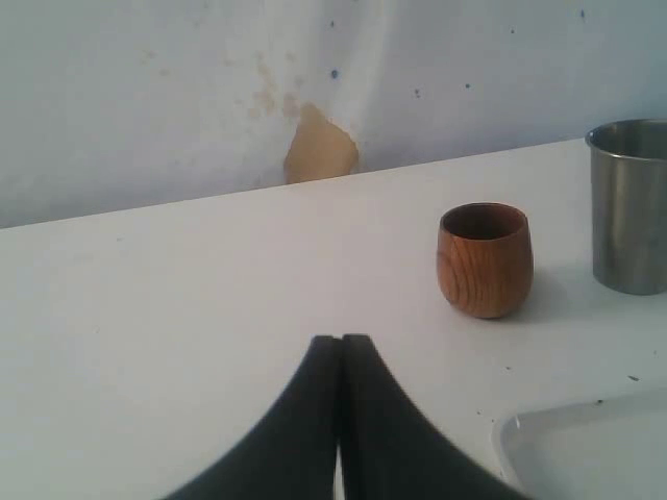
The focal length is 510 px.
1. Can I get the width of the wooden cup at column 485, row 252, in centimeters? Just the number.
7.0
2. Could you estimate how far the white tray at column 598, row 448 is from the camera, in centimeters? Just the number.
29.7
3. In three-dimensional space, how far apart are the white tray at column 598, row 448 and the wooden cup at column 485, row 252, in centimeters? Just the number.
14.0
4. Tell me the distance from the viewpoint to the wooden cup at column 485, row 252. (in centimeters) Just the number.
37.5
